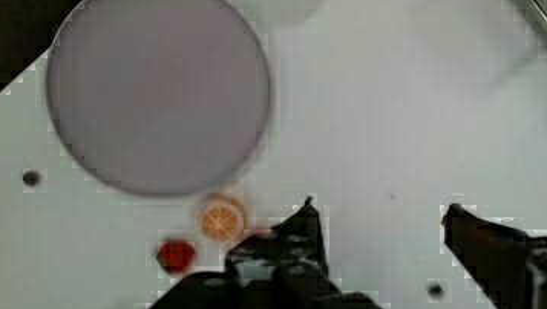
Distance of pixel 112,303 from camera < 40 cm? nope
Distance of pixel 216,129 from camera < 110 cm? yep
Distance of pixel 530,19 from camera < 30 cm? nope
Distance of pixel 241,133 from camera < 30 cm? nope
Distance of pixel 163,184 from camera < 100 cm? yep
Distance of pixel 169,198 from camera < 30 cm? nope
